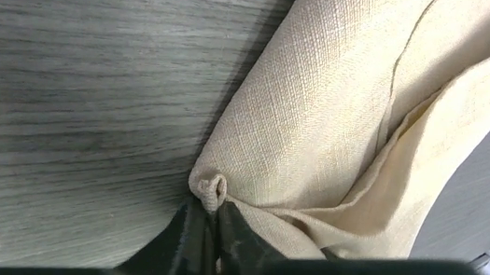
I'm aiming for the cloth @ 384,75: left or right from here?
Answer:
Right.
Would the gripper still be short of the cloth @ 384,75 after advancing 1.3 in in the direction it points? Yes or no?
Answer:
Yes.
